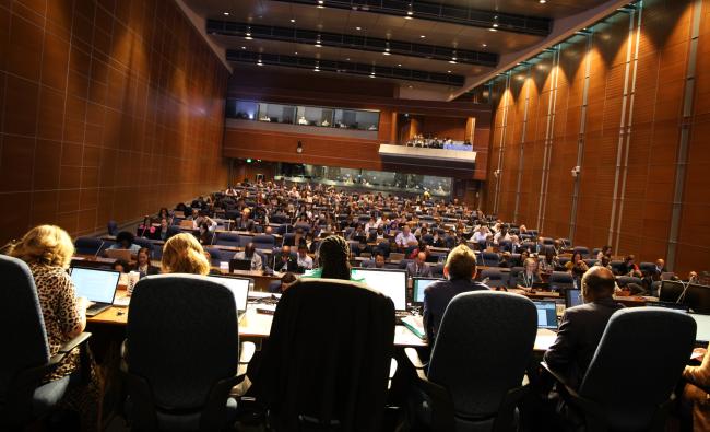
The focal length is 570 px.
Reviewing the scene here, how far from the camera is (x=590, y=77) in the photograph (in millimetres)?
19969

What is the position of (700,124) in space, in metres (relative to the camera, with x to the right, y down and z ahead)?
(8.40, -2.23, 13.92)

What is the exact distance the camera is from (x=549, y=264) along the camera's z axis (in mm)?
13125

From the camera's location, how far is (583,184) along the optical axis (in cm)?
1997

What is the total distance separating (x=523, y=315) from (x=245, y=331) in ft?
6.66

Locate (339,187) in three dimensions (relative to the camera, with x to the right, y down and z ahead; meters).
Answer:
(-1.02, -1.83, 37.00)

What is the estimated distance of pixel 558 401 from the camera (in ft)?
12.4

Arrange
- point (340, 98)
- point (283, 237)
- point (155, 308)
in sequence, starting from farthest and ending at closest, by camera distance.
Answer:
1. point (340, 98)
2. point (283, 237)
3. point (155, 308)

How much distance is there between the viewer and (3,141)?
9266mm

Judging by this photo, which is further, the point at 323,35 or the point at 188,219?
the point at 323,35

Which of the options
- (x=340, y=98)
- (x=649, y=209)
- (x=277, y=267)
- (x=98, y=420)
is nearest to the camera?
(x=98, y=420)

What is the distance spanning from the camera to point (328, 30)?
24109 mm

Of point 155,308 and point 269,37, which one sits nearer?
point 155,308

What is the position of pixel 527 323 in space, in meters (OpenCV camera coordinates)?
(0.93, 0.58, 3.10)

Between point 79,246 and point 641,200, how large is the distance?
14395 millimetres

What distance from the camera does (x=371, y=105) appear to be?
3350cm

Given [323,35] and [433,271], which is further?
[323,35]

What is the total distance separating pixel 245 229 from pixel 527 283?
804cm

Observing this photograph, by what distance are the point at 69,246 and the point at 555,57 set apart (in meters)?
22.8

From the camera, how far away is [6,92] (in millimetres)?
9109

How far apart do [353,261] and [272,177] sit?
93.6ft

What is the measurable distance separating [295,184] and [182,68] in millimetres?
16259

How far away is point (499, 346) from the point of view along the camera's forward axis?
311cm
